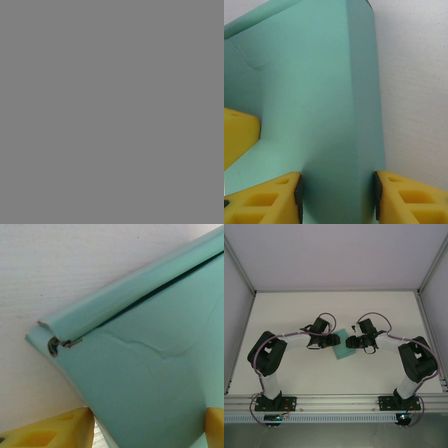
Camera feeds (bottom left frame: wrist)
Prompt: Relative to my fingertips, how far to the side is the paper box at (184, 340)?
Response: right 1.5 cm

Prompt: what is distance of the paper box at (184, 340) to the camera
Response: 8.0 cm

